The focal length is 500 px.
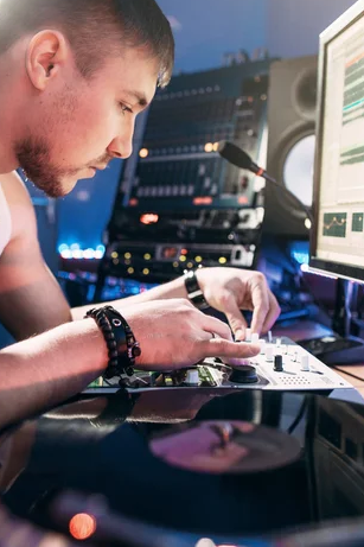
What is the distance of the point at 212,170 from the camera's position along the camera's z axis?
151cm

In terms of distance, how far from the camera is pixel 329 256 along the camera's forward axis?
0.88 m

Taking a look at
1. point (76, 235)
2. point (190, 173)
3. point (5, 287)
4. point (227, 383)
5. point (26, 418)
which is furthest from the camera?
point (76, 235)

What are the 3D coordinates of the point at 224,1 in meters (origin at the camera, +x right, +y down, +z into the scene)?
(0.21, -1.34, 2.46)

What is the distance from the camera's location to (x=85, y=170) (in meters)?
0.88

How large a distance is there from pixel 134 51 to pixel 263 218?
2.15 feet

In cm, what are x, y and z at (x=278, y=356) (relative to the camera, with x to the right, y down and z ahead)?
(12, 10, 63)

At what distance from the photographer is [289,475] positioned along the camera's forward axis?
1.05 ft

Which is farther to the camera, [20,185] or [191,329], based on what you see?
[20,185]

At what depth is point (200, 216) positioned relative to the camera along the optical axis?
1.45 metres

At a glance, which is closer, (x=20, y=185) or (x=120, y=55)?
(x=120, y=55)

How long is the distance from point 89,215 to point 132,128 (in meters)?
1.68

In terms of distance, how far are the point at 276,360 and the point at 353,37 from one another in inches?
20.5

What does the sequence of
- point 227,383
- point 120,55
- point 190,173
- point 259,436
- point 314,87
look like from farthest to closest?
point 190,173 > point 314,87 > point 120,55 > point 227,383 > point 259,436

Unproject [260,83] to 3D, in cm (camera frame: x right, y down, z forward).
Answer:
(23, -56, 147)

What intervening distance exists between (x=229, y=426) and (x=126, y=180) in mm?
1361

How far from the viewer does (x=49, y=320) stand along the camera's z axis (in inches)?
39.9

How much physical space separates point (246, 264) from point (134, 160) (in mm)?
613

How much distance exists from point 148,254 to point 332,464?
115 centimetres

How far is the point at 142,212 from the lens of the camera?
1.55m

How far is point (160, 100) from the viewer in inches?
66.7

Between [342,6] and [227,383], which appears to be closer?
[227,383]

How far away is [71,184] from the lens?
894mm
